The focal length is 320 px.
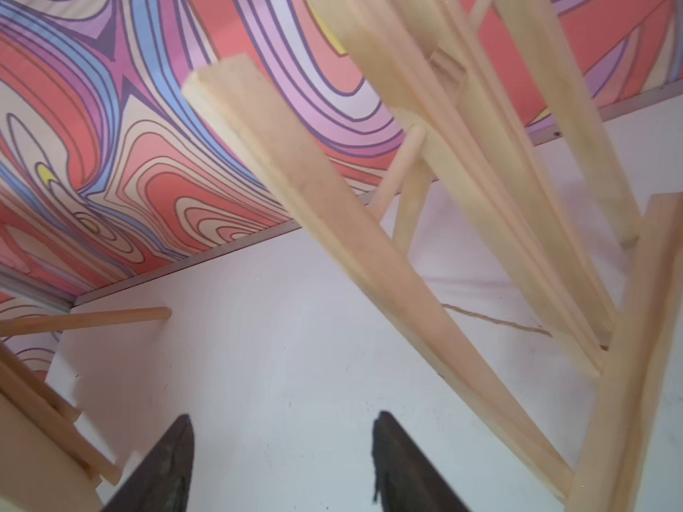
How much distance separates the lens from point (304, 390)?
1.201ft

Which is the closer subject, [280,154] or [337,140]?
[280,154]

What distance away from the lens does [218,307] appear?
46.8 centimetres

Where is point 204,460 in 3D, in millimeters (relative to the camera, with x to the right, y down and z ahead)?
(-168, 233, 363)

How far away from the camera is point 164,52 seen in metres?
0.31

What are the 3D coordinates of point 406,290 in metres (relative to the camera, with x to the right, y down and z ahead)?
(0.021, 0.011, 0.112)

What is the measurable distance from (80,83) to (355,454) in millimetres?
487

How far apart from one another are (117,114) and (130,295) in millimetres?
345

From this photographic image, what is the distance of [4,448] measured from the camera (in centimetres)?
21.2

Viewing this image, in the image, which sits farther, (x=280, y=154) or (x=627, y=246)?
(x=627, y=246)

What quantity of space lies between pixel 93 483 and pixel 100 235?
0.36 meters

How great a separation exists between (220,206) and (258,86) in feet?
1.50

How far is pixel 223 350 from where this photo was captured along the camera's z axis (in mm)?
428

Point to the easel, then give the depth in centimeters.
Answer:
(362,262), 9.9 centimeters

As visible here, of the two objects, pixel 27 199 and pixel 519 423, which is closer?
pixel 519 423

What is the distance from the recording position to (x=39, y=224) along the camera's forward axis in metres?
0.47

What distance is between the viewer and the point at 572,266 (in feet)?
0.66

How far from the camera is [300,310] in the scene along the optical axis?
41.8 cm
